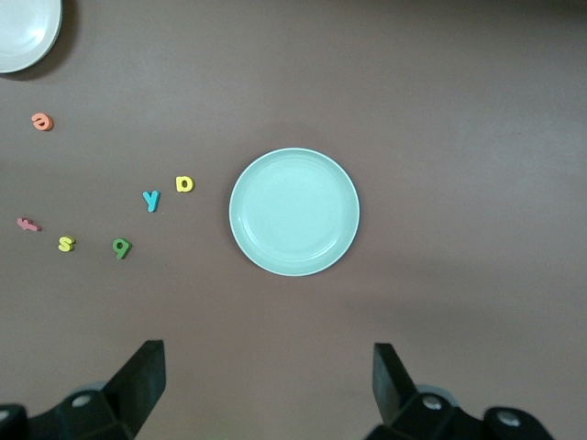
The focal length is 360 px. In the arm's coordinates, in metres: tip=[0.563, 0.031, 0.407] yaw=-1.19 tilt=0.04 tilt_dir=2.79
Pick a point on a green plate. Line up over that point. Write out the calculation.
Green plate: at (293, 211)
Going straight down, the gripper lands at: (293, 222)
Error right in the picture ≈ 0.002 m
Error up in the picture ≈ 0.018 m
Picture right, in the arm's axes = (cos(yaw), sin(yaw)) = (cos(-1.19), sin(-1.19)) = (0.372, -0.928)
Picture up, in the arm's axes = (-sin(yaw), cos(yaw)) = (0.928, 0.372)
Move = error right × picture right + error up × picture up = 0.002 × (0.372, -0.928) + 0.018 × (0.928, 0.372) = (0.017, 0.005) m
Goal = tip + move = (0.563, 0.031) + (0.017, 0.005) = (0.580, 0.036) m
Length of the move = √(0.017² + 0.005²) = 0.018 m
Lined up before the move (within 0.02 m)? 0.018 < 0.02, so yes
